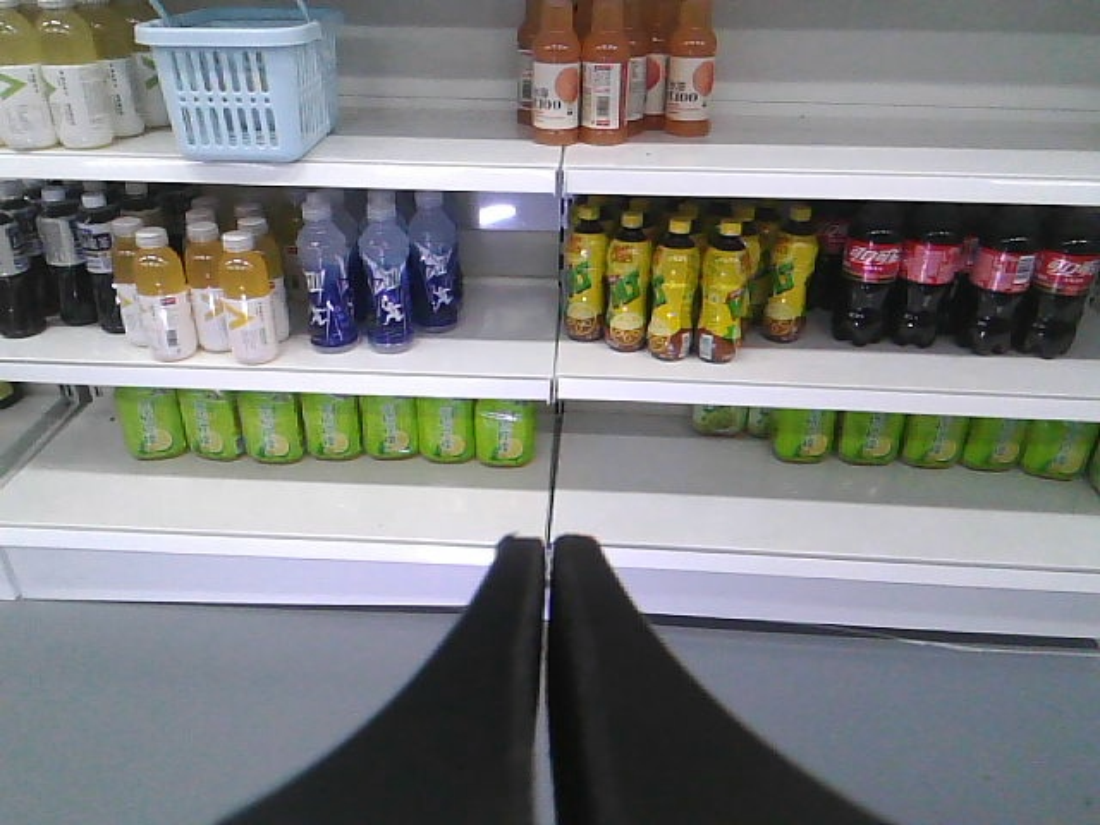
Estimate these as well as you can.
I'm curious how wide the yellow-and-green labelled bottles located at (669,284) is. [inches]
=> 2.5
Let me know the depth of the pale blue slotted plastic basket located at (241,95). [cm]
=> 99.5
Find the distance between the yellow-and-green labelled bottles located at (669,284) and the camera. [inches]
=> 46.8
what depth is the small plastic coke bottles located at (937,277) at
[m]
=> 1.227
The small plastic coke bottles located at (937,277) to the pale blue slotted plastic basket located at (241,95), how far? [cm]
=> 95.9
